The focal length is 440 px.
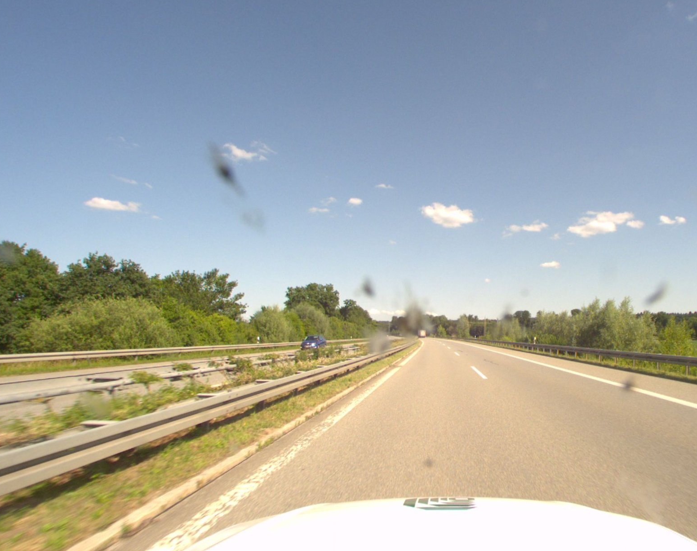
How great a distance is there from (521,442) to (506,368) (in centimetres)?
1355

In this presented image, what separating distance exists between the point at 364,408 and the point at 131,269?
49321mm

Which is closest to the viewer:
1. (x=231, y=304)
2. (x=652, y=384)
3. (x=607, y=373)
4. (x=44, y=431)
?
(x=44, y=431)

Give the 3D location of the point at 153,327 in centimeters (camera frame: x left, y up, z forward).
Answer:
(1214, -350, 3096)

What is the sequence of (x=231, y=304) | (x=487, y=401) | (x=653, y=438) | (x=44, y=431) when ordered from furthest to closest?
(x=231, y=304) > (x=487, y=401) > (x=653, y=438) > (x=44, y=431)

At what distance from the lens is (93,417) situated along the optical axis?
188 inches

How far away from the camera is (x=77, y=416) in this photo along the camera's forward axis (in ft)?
15.9

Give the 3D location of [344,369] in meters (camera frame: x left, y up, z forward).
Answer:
(0.05, -2.94, 13.80)

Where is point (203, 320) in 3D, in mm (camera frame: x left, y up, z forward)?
(12742, -4294, 43175)

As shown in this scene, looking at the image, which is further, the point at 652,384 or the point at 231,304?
the point at 231,304

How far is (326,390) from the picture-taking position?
1131 centimetres

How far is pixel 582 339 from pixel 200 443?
3753 centimetres

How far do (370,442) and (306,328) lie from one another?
208 feet

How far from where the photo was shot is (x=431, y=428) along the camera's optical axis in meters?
6.73

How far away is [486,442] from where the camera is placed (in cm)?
563

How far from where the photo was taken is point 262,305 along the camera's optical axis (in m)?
65.1

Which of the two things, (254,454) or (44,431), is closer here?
(44,431)

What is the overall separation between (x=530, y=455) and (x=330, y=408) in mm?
5187

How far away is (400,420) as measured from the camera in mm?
7469

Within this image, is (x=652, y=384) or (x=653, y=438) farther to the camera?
(x=652, y=384)

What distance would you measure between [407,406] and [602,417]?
3964 mm

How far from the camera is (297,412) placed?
26.9 feet

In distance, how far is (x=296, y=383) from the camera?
9335 millimetres
